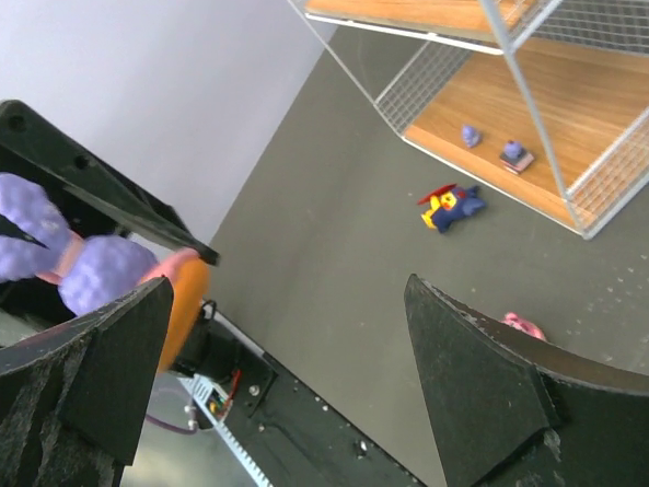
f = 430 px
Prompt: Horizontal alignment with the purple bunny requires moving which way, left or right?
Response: Left

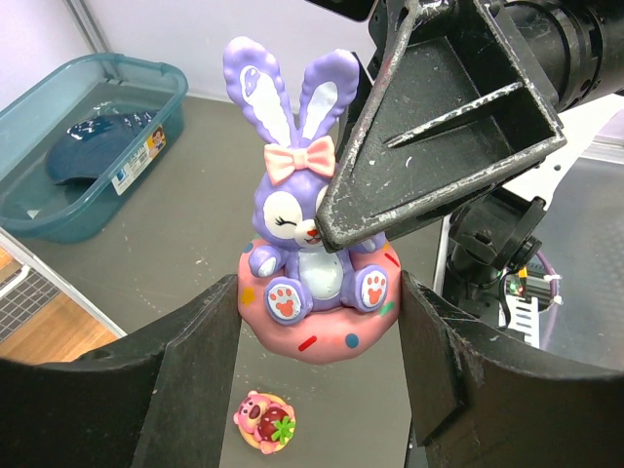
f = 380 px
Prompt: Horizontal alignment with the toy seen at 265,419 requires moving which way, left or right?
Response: Left

